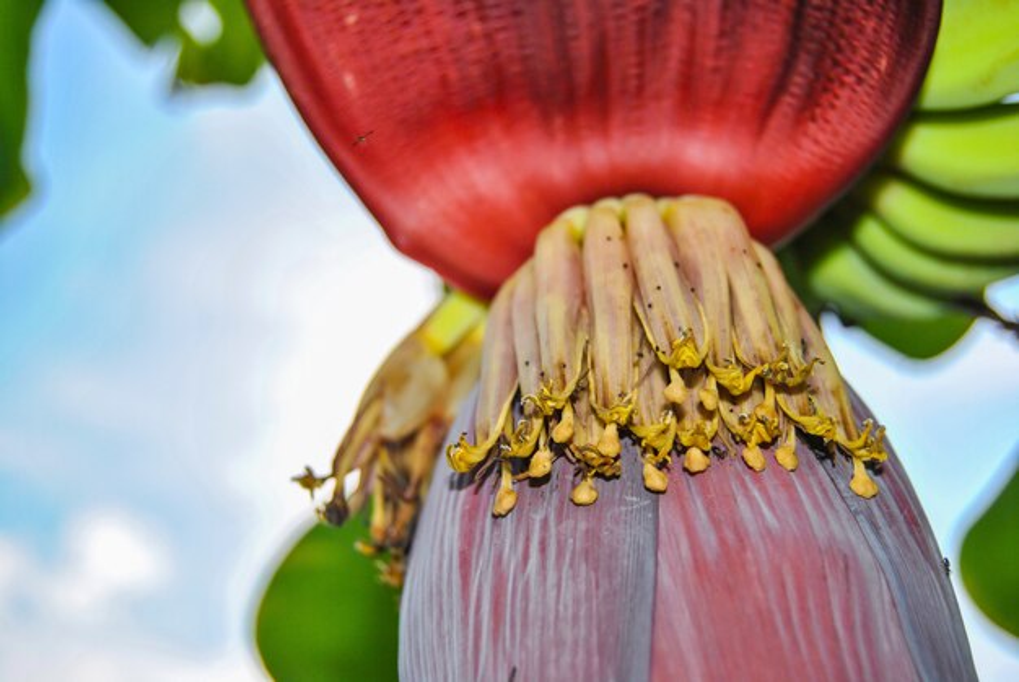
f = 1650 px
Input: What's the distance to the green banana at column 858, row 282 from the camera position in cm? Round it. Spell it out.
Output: Fifty centimetres.
